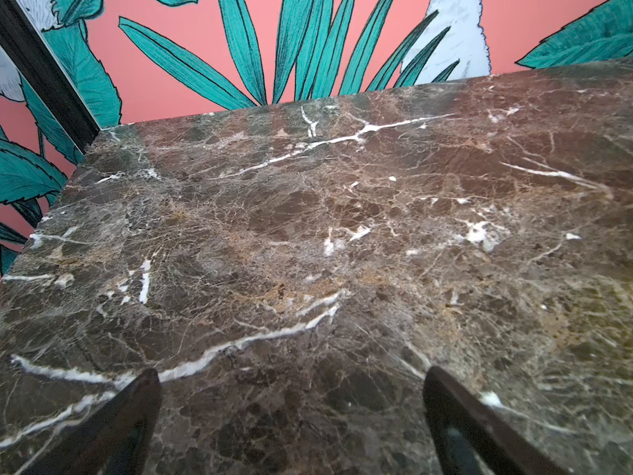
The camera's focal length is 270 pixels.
For this image, determine the depth of the spot at pixel (566,166). (in cm) Return JSON.
Answer: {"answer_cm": 25.3}
Let me know the depth of the spot at pixel (543,163). (in cm) Return JSON.
Answer: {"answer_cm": 25.6}
camera to the spot at pixel (445,436) distance pls
(in cm) Return JSON.
Answer: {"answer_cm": 8.9}
Is the spot at pixel (443,201) located more distant from the camera compared to the spot at pixel (473,63)? Return JSON.
Answer: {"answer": false}
